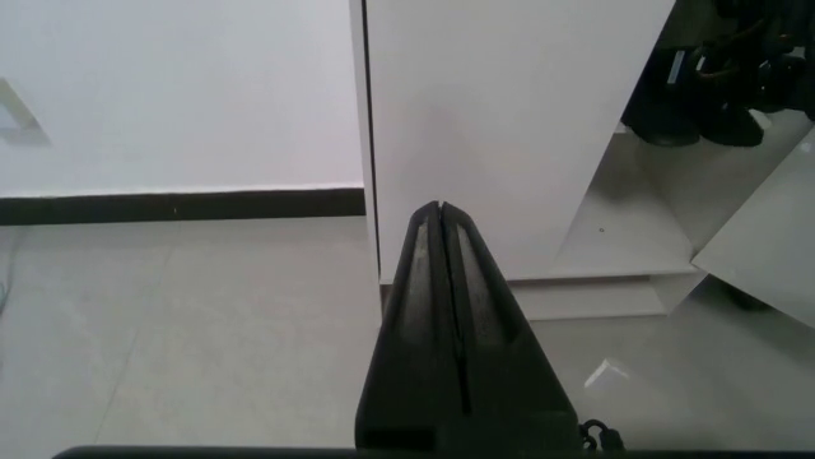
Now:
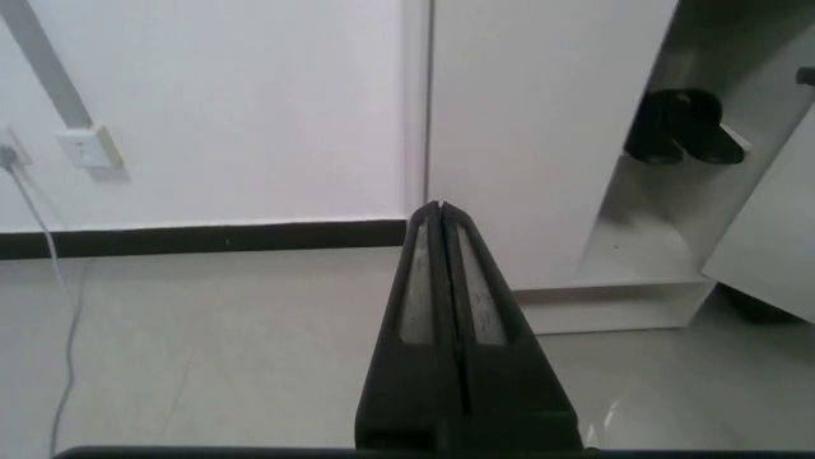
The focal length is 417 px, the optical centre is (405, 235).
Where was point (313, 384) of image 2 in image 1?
[264, 374]
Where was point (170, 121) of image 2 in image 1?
[84, 75]
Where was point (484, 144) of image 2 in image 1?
[442, 125]
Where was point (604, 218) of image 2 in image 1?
[589, 197]
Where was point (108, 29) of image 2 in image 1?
out of view
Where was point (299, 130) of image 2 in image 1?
[242, 87]
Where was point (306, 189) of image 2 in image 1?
[256, 154]
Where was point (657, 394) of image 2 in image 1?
[632, 389]
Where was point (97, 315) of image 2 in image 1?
[29, 294]
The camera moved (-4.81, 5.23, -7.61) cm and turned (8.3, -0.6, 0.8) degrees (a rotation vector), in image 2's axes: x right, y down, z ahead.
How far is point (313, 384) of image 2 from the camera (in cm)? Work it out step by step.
Match in image 1: (264, 374)
Lens distortion: small
Corrected for the turn = (264, 374) rotated by (-8.3, 0.6, -0.8) degrees = (263, 446)
Shift in y = 446 − 384 = 62 px
Pixels from centre = 446 − 235 = 211 px
Depth = (focal length × move down − pixels from centre × move ahead) / shift = (417 × 5.23 − 211 × (-7.61)) / 62 = (2180.91 − (-1605.71)) / 62 = 3786.62 / 62 = 61.1 cm
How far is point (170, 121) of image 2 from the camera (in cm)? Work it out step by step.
Match in image 1: (84, 75)
Lens distortion: small
Corrected for the turn = (84, 75) rotated by (-8.3, 0.6, -0.8) degrees = (102, 146)
Shift in x = 102 − 170 = -68 px
Pixels from centre = 102 − 405 = -303 px
Depth = (focal length × move right − pixels from centre × move ahead) / shift = (417 × (-4.81) − (-303) × (-7.61)) / (-68) = (-2005.77 − 2305.83) / (-68) = -4311.6 / (-68) = 63.4 cm
